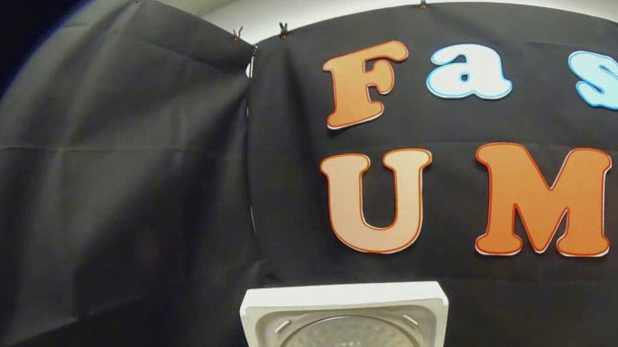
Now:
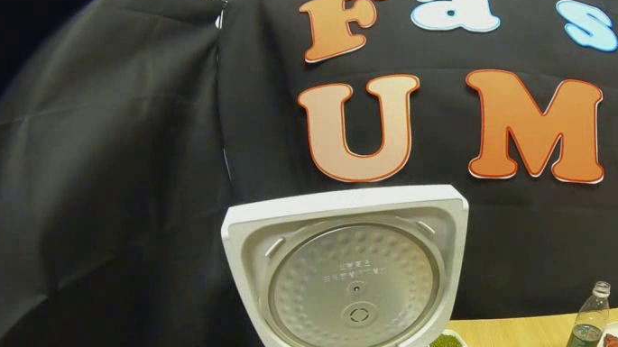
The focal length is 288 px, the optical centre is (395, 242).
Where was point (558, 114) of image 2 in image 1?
[566, 187]
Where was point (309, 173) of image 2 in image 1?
[330, 239]
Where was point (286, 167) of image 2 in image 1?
[308, 230]
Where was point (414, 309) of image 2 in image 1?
out of view
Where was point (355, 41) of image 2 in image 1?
[374, 108]
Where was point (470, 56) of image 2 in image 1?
[481, 126]
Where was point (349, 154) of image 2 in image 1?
[365, 226]
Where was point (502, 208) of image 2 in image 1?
[506, 283]
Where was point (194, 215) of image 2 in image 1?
[220, 267]
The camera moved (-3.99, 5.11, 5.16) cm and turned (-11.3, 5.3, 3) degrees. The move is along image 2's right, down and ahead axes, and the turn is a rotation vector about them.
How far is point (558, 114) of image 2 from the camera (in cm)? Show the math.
Match in image 1: (566, 187)
Lens distortion: too large to triangulate
Depth ≈ 51.4 cm
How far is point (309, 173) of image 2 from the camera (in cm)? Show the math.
Match in image 1: (330, 239)
Lens distortion: too large to triangulate
Depth ≈ 80.1 cm
